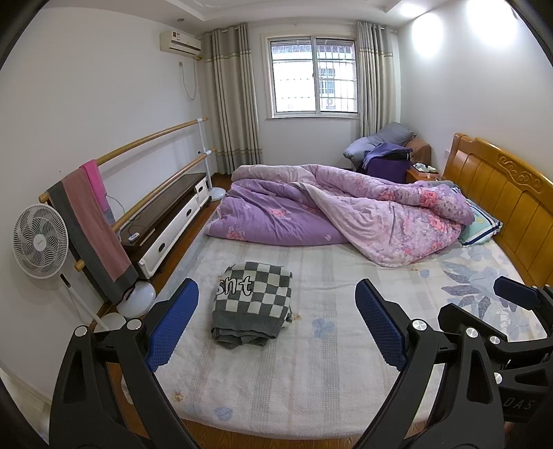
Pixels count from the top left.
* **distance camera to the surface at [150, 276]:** 58 in
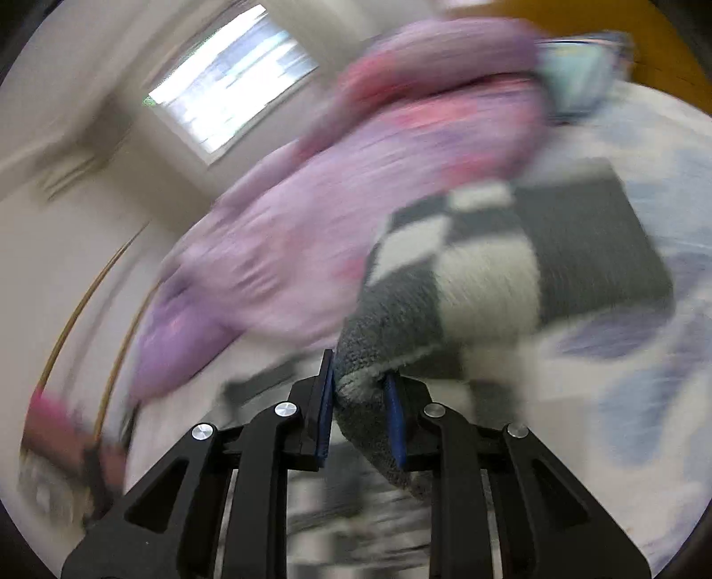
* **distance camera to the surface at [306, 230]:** 19 in
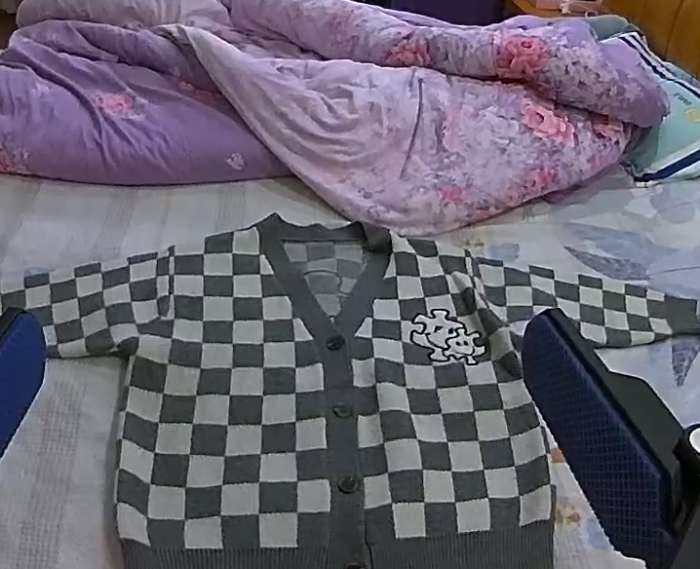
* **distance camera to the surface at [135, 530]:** 26 in
